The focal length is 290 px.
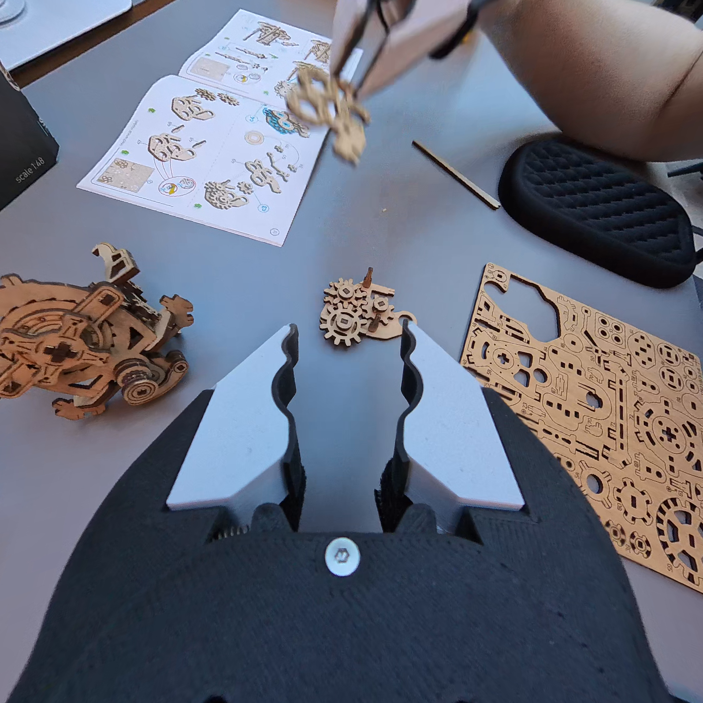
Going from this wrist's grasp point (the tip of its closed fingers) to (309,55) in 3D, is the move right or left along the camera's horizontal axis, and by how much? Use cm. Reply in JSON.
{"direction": "left", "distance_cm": 4.4}

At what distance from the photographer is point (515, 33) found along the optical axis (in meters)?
0.253

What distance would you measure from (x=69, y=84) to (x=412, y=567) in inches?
15.33

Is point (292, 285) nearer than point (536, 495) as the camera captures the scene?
No

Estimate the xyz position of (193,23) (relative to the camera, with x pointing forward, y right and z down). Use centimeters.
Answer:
(30.1, -16.1, -33.5)

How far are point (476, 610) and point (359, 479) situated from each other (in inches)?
4.56

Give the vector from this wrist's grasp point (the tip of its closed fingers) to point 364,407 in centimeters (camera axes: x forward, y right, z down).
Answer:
(1.9, 0.8, 4.7)

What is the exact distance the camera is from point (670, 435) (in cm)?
19.9

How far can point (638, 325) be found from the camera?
9.35 inches

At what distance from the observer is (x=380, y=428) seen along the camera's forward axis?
0.552 feet

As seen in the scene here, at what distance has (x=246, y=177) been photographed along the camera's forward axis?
0.227 metres

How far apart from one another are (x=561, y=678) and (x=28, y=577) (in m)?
0.183

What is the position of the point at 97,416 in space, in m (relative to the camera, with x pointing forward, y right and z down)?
(0.146, -0.126, 0.032)

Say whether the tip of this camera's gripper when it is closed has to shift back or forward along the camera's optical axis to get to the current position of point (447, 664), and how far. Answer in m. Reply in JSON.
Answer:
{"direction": "back", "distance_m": 0.113}

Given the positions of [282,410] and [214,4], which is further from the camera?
[214,4]

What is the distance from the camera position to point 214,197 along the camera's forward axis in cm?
21.5

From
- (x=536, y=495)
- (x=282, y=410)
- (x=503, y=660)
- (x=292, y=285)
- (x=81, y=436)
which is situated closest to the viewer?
(x=503, y=660)

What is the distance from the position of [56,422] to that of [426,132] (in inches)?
14.48

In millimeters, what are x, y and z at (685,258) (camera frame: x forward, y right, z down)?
(253, 287, -80)

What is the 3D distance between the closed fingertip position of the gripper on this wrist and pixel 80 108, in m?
0.280

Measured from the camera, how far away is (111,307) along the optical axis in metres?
0.115

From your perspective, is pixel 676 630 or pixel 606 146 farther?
pixel 606 146

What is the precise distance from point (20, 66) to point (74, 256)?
0.666 feet

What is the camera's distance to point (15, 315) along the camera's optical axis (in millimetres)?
101

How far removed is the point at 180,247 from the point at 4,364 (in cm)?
11.5

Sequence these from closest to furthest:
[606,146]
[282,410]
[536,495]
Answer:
1. [536,495]
2. [282,410]
3. [606,146]

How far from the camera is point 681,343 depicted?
23.7 cm
